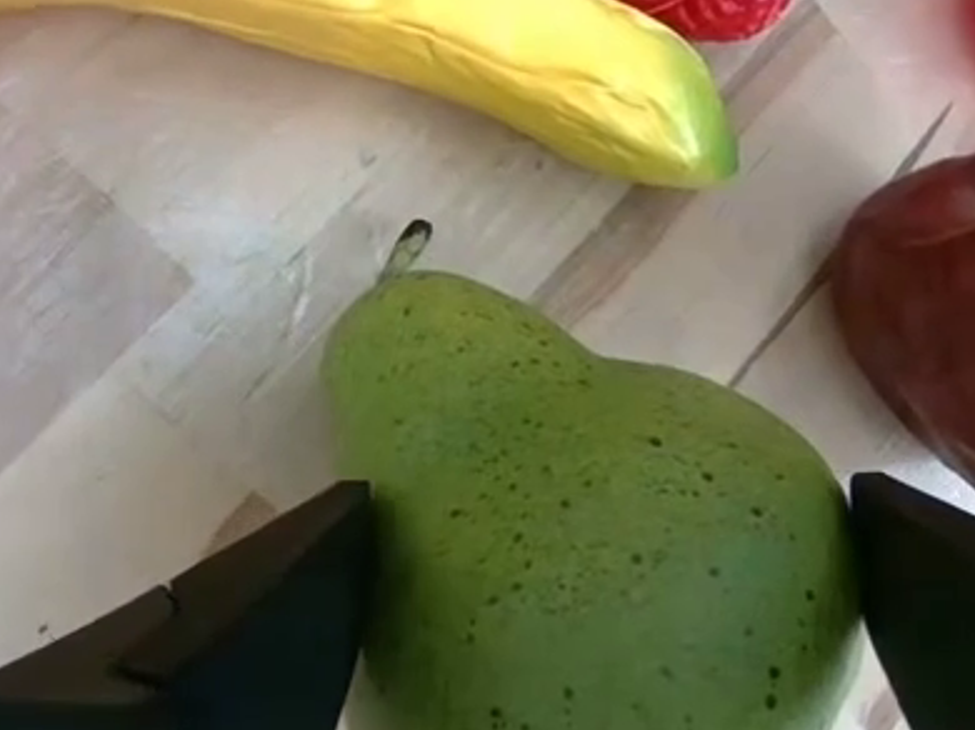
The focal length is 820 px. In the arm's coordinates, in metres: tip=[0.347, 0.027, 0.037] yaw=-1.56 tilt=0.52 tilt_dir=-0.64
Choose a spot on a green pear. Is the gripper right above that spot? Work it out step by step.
Green pear: at (593, 596)
Spot straight below the gripper: (629, 524)
Error right in the picture: about -0.013 m
Error up in the picture: about -0.005 m
Picture right, in the arm's axes = (cos(yaw), sin(yaw)) = (cos(-1.56), sin(-1.56)) = (0.011, -1.000)
Picture up, in the arm's axes = (-sin(yaw), cos(yaw)) = (1.000, 0.011)
Move = error right * picture right + error up * picture up = -0.013 * (0.011, -1.000) + (-0.005) * (1.000, 0.011) = (-0.005, 0.013) m
Target = tip + move = (0.347, 0.027) + (-0.005, 0.013) = (0.342, 0.040) m
Length of the move = sqrt((-0.005)^2 + 0.013^2) = 0.014 m
Lined up (within 0.02 m)? 0.014 < 0.02, so yes
